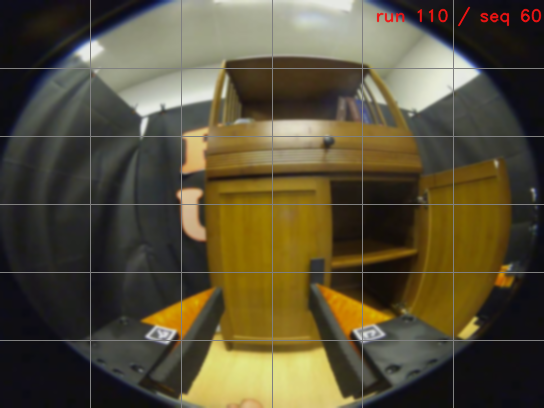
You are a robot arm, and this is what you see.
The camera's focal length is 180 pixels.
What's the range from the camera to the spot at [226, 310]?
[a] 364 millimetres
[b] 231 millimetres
[a] 364 millimetres
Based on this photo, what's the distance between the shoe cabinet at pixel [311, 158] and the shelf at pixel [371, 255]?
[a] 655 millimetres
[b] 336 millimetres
[b] 336 millimetres
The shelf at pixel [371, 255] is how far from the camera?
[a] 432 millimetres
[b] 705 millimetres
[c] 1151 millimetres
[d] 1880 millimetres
[a] 432 millimetres
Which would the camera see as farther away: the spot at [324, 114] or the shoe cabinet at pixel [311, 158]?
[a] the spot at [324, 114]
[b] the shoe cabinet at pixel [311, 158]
[a] the spot at [324, 114]
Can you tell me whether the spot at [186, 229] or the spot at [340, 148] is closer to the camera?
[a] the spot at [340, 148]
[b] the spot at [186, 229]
[a] the spot at [340, 148]
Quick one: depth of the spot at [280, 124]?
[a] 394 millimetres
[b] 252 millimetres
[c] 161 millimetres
[a] 394 millimetres
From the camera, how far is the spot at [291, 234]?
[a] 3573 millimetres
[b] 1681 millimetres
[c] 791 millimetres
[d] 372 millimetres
[d] 372 millimetres
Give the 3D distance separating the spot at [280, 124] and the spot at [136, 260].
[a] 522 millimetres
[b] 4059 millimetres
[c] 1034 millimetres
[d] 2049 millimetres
[c] 1034 millimetres
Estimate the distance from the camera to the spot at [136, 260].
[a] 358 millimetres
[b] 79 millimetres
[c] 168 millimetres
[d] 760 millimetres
[d] 760 millimetres
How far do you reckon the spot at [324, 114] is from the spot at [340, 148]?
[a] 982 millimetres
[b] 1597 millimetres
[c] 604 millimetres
[c] 604 millimetres
